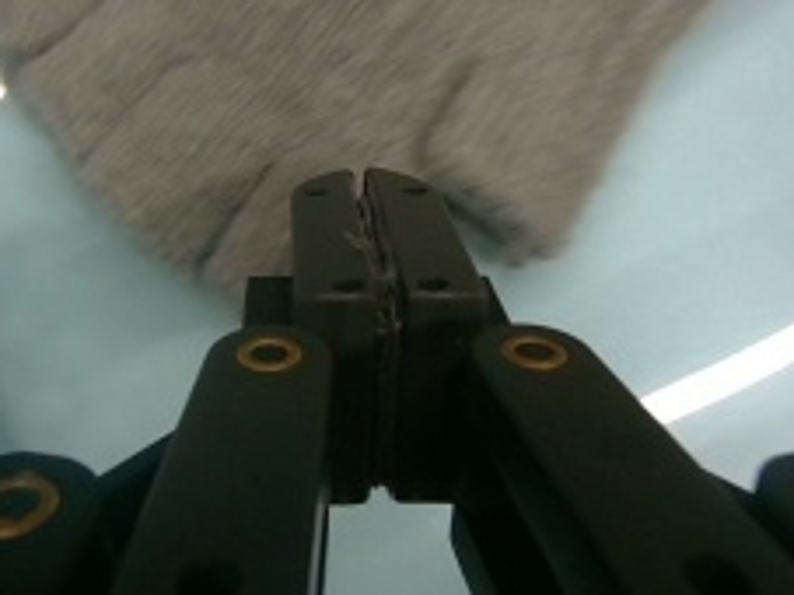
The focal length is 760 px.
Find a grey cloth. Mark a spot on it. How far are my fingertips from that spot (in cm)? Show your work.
Where the fingertips would meet: at (375, 265), depth ≈ 11.2 cm
Grey cloth: at (278, 5), depth ≈ 14.2 cm
Ahead = object depth − fingertip depth = 14.2 − 11.2 = 3.0 cm
Right of the fingertips ≈ -1.5 cm
Down from the fingertips ≈ -4.8 cm
Distance = √(ahead² + right² + down²) = √(3.0² + (-1.5)² + (-4.8)²) = 5.9 cm
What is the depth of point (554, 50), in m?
0.14
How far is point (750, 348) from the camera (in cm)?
14.9
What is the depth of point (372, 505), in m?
0.14
